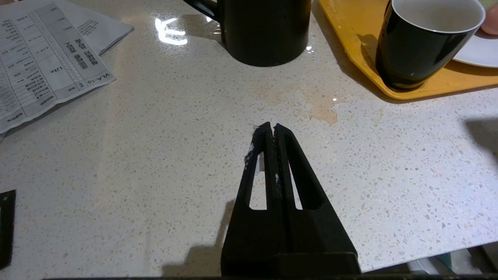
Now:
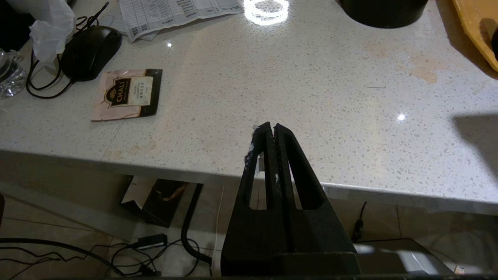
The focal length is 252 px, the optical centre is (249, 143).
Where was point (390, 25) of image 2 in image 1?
[279, 61]
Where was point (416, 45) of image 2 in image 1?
[309, 80]
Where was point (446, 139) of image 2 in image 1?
[361, 192]
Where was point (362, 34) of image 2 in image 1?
[252, 79]
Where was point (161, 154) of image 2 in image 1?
out of view
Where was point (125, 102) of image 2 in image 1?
out of view
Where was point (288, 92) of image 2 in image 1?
[182, 179]
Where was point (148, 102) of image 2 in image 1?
out of view
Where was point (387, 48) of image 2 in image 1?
[281, 90]
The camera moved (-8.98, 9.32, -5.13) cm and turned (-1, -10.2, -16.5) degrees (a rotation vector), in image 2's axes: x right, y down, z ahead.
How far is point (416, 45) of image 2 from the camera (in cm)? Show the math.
Same point in image 1: (309, 80)
Lens distortion: small
Without the rotation = (309, 80) rotated by (1, 10.2, 16.5) degrees = (377, 99)
Shift in y = 99 - 45 = 54 px
Pixels from centre = 99 - 143 = -44 px
Depth = (focal length * move down - pixels from centre * move ahead) / shift = (252 * 9.32 - (-44) * (-5.13)) / 54 = (2348.64 - 225.72) / 54 = 2122.92 / 54 = 39.3 cm
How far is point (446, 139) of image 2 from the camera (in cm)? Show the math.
Same point in image 1: (361, 192)
Lens distortion: small
Without the rotation = (361, 192) rotated by (1, 10.2, 16.5) degrees = (398, 231)
Shift in y = 231 - 139 = 92 px
Pixels from centre = 231 - 143 = 88 px
Depth = (focal length * move down - pixels from centre * move ahead) / shift = (252 * 9.32 - 88 * (-5.13)) / 92 = (2348.64 - (-451.44)) / 92 = 2800.08 / 92 = 30.4 cm
